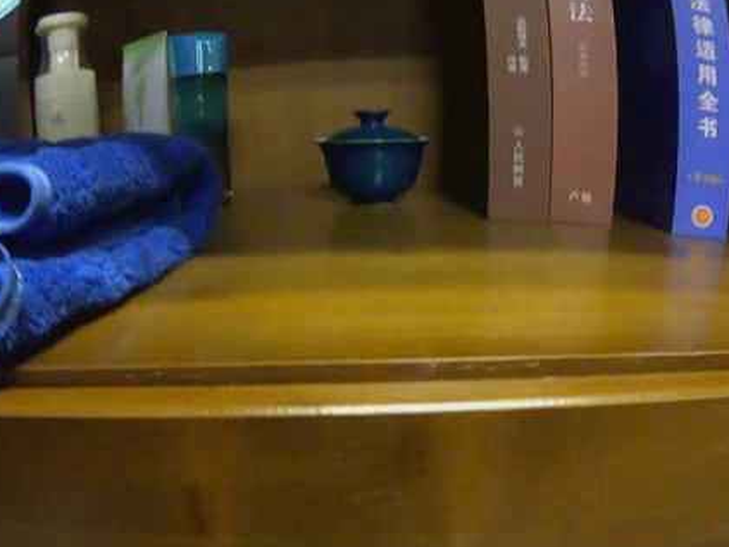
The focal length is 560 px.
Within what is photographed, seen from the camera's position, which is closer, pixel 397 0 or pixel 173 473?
pixel 173 473

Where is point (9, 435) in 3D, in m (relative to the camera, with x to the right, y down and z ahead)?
(-0.084, 0.040, 0.109)

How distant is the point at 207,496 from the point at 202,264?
0.12 metres

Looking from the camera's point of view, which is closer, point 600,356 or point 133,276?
point 600,356

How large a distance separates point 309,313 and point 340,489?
0.06m

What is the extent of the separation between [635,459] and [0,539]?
17.1 cm

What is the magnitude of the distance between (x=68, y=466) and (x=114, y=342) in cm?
4.1

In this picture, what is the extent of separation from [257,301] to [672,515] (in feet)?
0.46

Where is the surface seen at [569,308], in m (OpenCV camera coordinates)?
(0.061, 0.010, 0.160)

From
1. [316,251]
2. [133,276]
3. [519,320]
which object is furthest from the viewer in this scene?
[316,251]

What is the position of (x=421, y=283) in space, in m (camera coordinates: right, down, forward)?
(0.019, 0.004, 0.187)

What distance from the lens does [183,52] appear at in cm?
32.3

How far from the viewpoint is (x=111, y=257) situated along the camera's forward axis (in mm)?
172

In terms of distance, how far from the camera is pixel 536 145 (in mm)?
298

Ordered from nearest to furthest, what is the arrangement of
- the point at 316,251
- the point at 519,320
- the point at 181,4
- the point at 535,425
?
the point at 535,425, the point at 519,320, the point at 316,251, the point at 181,4

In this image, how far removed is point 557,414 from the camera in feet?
0.37

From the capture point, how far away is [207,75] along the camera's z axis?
0.33m

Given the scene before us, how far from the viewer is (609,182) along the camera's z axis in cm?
30.1

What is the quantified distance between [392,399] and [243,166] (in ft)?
1.27

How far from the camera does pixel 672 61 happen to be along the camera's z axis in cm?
26.9

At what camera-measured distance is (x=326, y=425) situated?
0.363ft

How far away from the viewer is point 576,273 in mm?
201

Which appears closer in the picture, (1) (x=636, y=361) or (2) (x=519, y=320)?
(1) (x=636, y=361)
